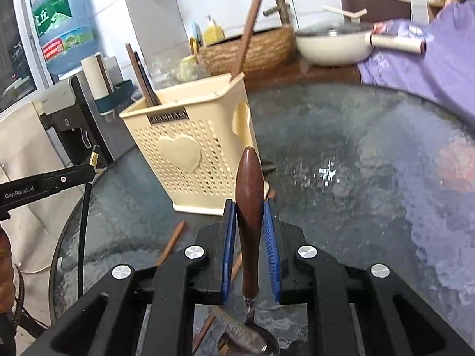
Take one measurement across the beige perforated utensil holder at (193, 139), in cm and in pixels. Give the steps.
Physical span ~ 17.1 cm
Edge pixels: (179, 85), (209, 214)
Span in pixels = sqrt((209 - 179)**2 + (214 - 85)**2) = 132 px
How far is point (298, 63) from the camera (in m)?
0.861
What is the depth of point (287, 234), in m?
0.088
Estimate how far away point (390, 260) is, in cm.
18.0
